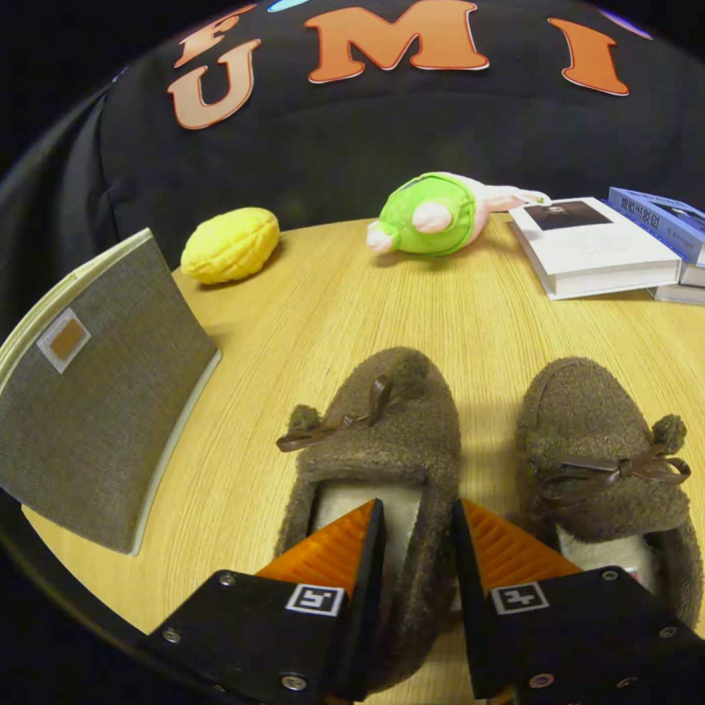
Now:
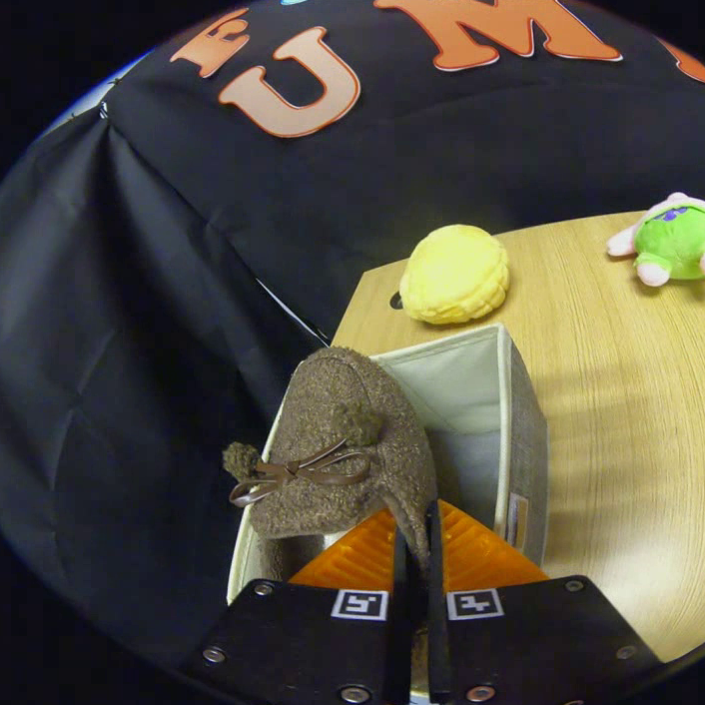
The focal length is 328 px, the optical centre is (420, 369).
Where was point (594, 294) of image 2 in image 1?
[335, 264]
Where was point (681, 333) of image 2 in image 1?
[390, 293]
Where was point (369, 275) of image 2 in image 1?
hidden
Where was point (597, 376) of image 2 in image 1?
[284, 323]
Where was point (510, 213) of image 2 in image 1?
[326, 211]
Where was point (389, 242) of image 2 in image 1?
hidden
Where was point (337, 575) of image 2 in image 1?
on the gripper
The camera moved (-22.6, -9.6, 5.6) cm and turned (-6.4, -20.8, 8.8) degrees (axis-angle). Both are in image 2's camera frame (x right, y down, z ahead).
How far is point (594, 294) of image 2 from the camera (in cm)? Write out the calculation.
In image 1: (335, 264)
Lens distortion: too large to triangulate
Depth: about 38.4 cm
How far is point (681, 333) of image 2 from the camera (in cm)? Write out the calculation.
In image 1: (390, 293)
Lens distortion: too large to triangulate
Depth: about 29.1 cm
